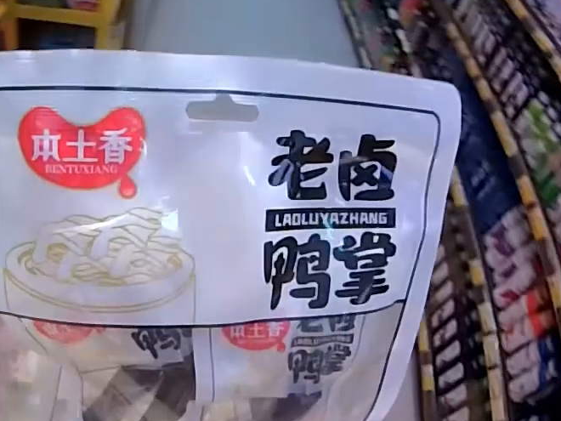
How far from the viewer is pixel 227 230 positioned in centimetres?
17.8

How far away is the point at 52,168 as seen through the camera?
153mm

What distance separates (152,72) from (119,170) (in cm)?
3.4

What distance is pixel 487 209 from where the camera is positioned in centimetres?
158.8

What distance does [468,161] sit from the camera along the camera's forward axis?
1722 mm

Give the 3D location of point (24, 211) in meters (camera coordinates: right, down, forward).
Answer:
(-0.083, 0.000, 0.155)

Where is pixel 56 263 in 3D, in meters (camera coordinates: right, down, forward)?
(-0.073, 0.018, 0.160)

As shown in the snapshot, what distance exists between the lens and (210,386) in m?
0.185

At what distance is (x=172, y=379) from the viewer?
0.195 meters

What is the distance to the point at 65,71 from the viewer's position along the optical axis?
0.152 metres

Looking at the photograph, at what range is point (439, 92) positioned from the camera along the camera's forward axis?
0.201 metres

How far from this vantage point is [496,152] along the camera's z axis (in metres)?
1.612

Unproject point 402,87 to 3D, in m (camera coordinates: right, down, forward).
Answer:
(0.048, -0.047, 0.195)
